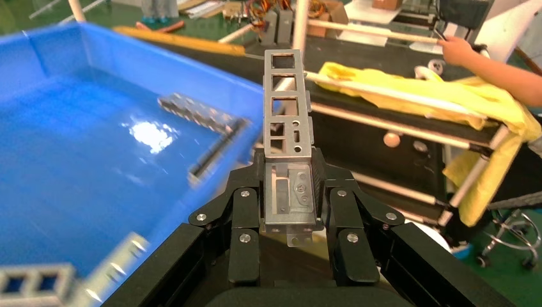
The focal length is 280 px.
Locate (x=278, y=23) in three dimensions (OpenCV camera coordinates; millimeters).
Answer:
(34, -679, 1416)

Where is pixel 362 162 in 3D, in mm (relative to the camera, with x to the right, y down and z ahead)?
(404, 26, 1241)

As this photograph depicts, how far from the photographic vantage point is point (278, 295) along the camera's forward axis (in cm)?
7.1

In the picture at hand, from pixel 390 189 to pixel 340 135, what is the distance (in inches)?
13.57

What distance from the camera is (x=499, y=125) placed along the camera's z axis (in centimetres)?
83.5

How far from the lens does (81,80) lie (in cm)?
45.7

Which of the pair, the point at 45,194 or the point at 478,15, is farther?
the point at 478,15

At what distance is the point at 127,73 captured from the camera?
1.542 feet

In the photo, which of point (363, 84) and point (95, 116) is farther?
point (363, 84)

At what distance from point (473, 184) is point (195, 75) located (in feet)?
3.131

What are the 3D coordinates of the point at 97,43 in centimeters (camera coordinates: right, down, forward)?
(-29.4, -19.1, 46.6)

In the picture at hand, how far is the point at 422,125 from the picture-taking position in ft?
2.818

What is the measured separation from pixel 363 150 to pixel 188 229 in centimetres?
128.1

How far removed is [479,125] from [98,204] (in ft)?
3.249

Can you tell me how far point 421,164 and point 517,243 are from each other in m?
0.656

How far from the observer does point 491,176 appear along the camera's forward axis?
2.801ft

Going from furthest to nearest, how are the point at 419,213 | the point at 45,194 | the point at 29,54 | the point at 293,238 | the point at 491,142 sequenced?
the point at 419,213
the point at 491,142
the point at 29,54
the point at 45,194
the point at 293,238

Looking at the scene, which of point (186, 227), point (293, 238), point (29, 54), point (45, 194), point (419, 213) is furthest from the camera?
point (419, 213)

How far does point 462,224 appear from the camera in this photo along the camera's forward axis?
3.407ft

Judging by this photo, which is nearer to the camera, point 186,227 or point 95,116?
point 186,227

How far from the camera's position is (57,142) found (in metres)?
0.351

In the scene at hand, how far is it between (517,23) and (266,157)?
191.1 centimetres

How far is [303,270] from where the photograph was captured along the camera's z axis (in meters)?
0.447
